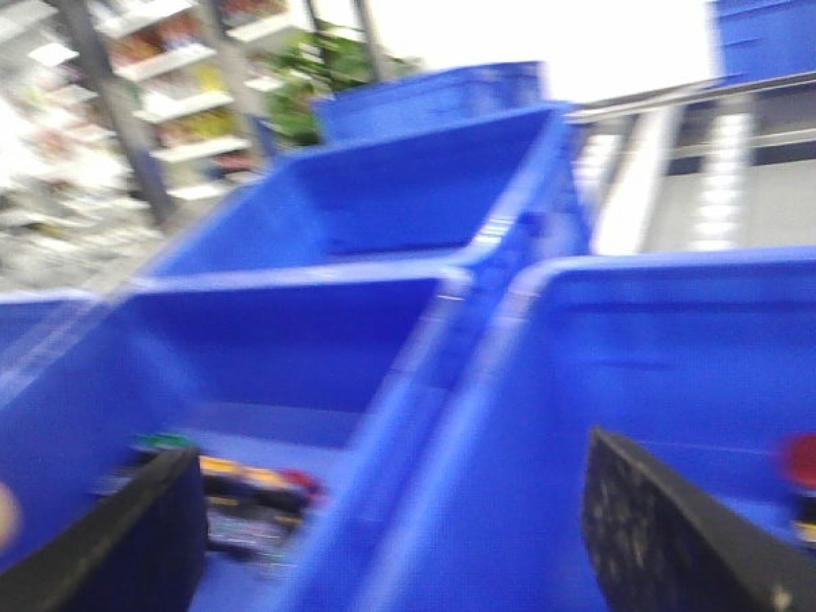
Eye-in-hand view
How far ahead of your fingertips is the blue crate at column 678, row 351, counting only the way the gripper faces? Give it in centimetres. -> 29.4
To get my fingers lined up with the blue crate at column 678, row 351, which way and how far do I move sideways? Give it in centimetres. -> right by 19.2
